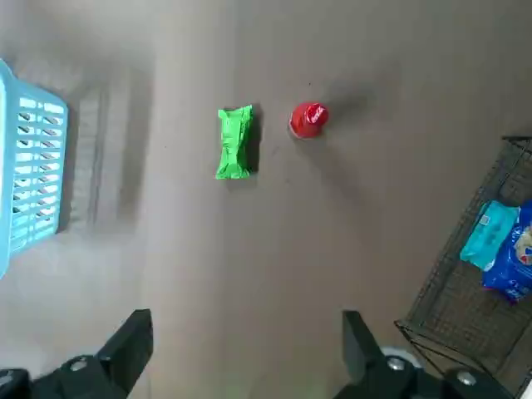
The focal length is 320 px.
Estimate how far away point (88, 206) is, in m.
0.585
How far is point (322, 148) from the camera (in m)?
0.574
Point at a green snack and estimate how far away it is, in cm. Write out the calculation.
Pixel: (237, 120)
Opposite edges: (232, 178), (235, 110)
Size in the image = √((235 − 232)² + (178 − 110)²) = 68 px
Real size ≈ 11.7 cm
Distance from the camera = focal length × real size / size in the image = 320 × 11.7 / 68 = 55.1 cm
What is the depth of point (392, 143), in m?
0.572
